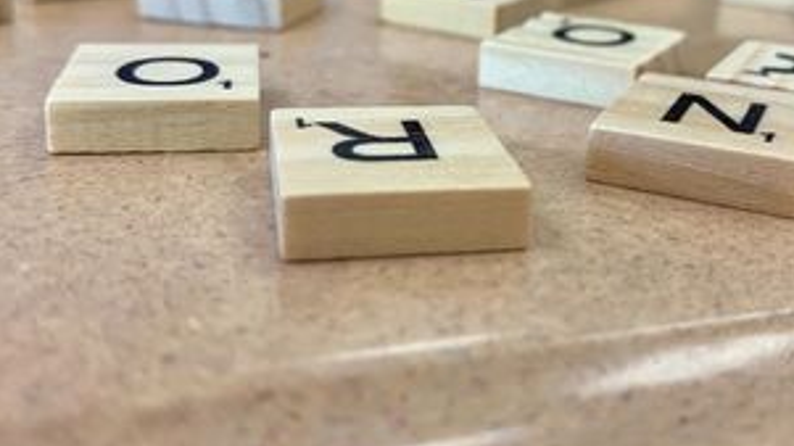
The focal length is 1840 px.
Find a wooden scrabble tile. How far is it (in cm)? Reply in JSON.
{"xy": [394, 183], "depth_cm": 13.8}
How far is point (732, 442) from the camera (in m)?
0.124
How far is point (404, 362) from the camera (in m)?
0.127
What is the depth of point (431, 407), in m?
0.125
